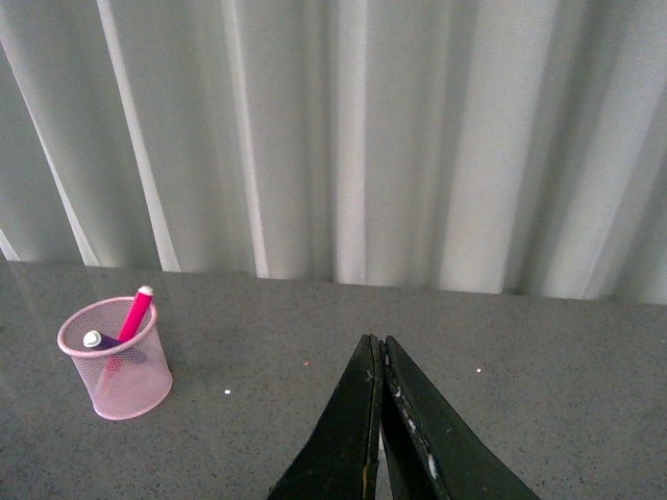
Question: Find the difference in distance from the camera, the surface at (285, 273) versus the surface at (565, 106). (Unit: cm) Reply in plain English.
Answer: The surface at (285, 273) is 15.6 centimeters farther back.

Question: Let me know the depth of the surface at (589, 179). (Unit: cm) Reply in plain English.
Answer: Close to 54.2 centimeters.

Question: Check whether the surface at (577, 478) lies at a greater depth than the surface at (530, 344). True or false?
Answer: False

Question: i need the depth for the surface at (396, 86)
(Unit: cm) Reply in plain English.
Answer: Roughly 51.1 centimeters.

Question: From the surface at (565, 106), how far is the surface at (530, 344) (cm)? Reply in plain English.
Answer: Around 30.5 centimeters.

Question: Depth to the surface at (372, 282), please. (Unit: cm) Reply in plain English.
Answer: Roughly 65.3 centimeters.

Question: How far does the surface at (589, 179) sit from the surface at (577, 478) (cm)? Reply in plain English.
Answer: Looks like 36.8 centimeters.

